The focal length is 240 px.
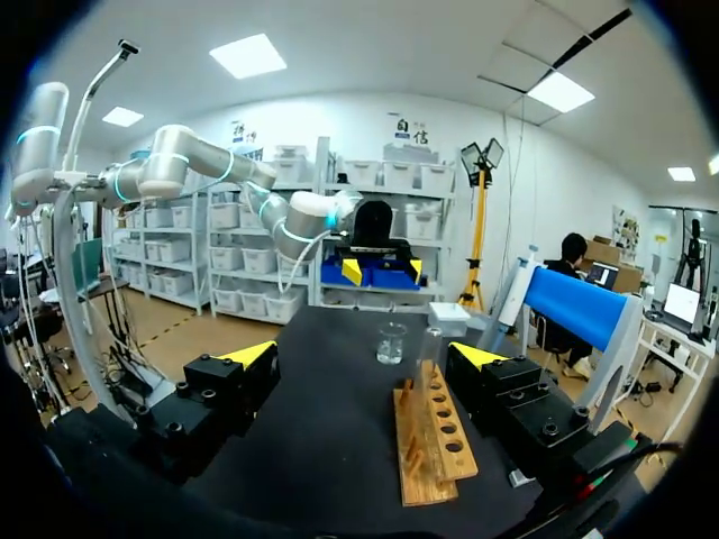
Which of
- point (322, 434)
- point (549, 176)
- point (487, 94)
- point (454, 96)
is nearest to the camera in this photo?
point (322, 434)

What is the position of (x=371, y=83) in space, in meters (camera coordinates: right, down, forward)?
(0.076, -1.959, 2.066)

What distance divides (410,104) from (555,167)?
2098mm

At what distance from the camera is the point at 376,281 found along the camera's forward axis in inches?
76.73

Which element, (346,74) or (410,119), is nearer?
(346,74)

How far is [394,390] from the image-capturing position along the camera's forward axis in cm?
39.8

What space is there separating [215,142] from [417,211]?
2.720 metres

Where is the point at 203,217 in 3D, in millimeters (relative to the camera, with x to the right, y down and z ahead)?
(-1828, -512, 2225)

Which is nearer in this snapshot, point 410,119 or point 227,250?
point 227,250

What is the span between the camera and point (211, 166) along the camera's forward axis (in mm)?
512

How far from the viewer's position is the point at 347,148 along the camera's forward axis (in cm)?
235.0

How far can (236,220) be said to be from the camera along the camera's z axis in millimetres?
2028

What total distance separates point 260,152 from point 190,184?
90.4 centimetres

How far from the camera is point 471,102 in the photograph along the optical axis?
6.950ft

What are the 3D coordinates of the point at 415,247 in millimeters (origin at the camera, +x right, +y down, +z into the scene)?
(536, -155, 2466)

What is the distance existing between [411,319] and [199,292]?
8.090 ft

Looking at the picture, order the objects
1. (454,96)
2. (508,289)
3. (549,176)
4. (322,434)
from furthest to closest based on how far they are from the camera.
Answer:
1. (549,176)
2. (454,96)
3. (508,289)
4. (322,434)

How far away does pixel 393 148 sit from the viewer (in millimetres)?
2318

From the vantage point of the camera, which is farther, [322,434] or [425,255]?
[425,255]

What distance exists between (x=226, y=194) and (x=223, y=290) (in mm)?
1119

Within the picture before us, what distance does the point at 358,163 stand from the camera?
1941mm

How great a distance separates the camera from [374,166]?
1.951 metres

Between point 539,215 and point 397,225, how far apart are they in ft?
6.274
